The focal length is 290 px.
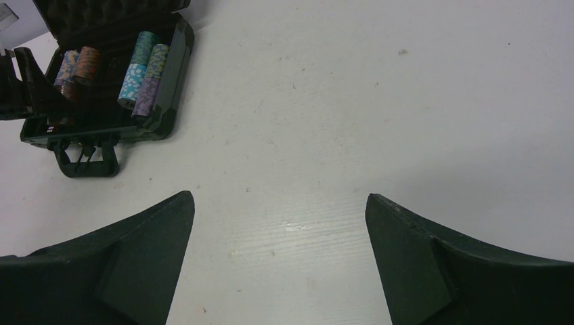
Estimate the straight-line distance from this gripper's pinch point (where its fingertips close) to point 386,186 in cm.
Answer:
20.4

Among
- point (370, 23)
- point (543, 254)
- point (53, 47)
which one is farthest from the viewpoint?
point (53, 47)

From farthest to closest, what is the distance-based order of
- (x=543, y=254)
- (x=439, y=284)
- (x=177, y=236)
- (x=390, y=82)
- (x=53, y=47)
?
(x=53, y=47)
(x=390, y=82)
(x=543, y=254)
(x=177, y=236)
(x=439, y=284)

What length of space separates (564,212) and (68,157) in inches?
26.57

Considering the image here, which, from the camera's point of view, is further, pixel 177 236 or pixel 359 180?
pixel 359 180

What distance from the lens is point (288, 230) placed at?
34.1 centimetres

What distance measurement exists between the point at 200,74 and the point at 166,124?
0.11m

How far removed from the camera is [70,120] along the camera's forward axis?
21.13 inches

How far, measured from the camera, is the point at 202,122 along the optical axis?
0.45 m

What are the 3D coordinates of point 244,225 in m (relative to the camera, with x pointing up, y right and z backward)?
(-0.078, -0.051, -0.364)

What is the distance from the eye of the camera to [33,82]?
1.396ft

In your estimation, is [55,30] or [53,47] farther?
[53,47]

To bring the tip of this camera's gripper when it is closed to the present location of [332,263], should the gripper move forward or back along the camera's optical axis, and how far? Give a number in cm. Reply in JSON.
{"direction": "forward", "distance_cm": 16.2}

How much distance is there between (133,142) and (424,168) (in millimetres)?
443

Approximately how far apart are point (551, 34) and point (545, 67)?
4.1cm

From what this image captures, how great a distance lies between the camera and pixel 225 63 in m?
0.47

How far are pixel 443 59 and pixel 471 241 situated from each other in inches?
12.76

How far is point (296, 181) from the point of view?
1.178 feet

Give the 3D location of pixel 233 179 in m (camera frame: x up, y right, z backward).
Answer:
(-0.024, -0.068, -0.392)

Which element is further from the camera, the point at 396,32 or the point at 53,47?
the point at 53,47

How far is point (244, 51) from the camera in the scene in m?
0.47

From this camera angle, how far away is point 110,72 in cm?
56.7

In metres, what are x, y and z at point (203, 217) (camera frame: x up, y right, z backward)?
(-0.074, -0.108, -0.389)

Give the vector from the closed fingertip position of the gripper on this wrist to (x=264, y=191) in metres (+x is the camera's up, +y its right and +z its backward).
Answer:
(-0.019, -0.023, -0.221)

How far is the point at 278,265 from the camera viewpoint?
1.089 feet

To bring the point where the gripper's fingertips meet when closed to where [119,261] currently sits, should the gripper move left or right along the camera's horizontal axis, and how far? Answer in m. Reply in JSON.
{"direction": "left", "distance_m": 0.043}

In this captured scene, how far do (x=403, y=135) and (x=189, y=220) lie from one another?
10.57 inches
